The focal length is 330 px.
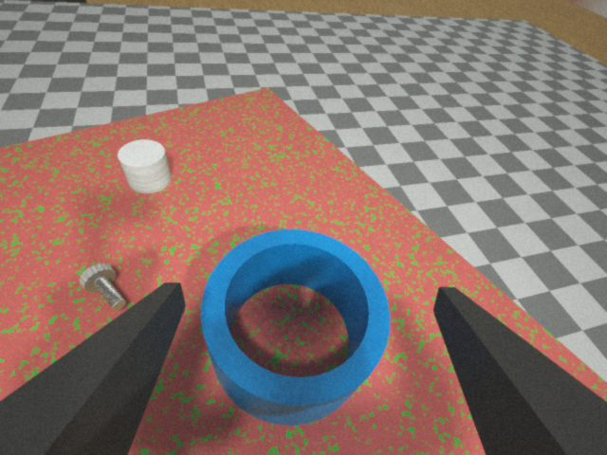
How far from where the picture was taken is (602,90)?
54.0 cm

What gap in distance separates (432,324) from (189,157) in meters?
0.25

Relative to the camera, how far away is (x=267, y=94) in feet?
1.31

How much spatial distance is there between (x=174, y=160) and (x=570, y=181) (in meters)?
0.42

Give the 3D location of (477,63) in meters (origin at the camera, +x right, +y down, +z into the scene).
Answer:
(0.294, -0.276, 0.550)

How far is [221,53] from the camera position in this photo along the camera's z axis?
1.512ft

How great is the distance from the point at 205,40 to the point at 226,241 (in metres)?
0.38

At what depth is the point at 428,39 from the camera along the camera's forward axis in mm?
599

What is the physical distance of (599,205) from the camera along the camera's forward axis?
33.9 centimetres

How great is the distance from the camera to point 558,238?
0.30m

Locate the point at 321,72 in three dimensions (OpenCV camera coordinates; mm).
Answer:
(25, -219, 460)

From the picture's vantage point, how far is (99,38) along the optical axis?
0.45m

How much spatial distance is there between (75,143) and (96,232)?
4.58 inches

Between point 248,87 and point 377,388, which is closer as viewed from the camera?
point 377,388

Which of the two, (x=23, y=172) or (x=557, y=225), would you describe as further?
(x=557, y=225)

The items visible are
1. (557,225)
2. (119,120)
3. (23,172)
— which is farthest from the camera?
(119,120)

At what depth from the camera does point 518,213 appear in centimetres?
31.5
